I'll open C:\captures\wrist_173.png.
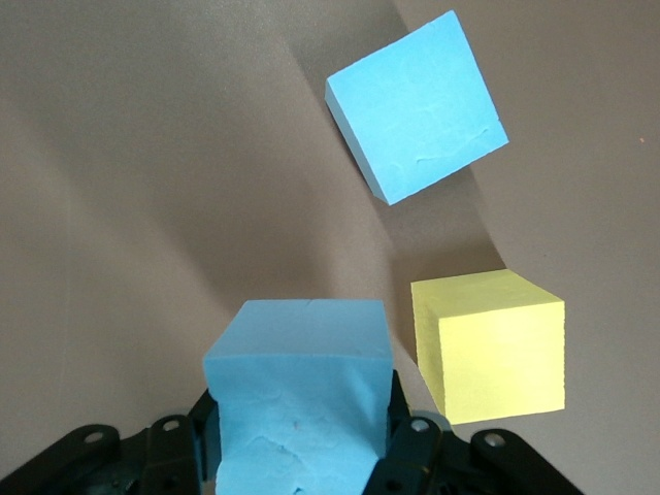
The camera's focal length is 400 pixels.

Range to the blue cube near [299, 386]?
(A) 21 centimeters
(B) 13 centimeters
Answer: B
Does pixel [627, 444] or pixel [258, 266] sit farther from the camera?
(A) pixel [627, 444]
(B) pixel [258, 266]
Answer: A
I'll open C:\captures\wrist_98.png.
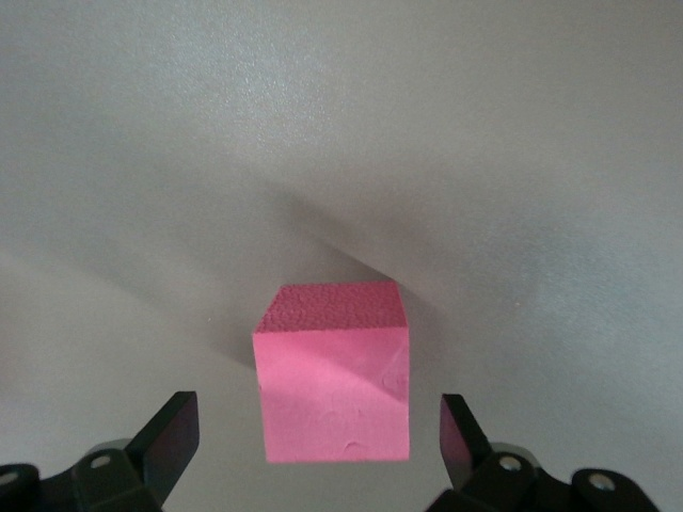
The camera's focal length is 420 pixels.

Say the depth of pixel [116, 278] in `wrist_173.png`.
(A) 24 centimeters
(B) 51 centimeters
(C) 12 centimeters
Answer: A
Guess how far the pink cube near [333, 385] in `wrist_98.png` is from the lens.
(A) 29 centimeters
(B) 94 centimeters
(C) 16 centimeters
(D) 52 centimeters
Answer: C
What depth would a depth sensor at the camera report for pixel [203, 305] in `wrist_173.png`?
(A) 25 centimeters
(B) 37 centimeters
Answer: A
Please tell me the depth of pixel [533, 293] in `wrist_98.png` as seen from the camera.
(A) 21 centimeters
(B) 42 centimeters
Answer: A
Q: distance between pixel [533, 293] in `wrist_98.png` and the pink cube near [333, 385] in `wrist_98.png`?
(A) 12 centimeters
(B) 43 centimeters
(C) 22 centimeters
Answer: A
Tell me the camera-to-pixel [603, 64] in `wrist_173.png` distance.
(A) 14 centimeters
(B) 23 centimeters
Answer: B
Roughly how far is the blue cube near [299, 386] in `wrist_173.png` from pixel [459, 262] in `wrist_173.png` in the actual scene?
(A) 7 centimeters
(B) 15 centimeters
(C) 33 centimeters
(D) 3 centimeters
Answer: B
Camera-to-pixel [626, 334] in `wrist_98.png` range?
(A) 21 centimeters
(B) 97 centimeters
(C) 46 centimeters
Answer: A
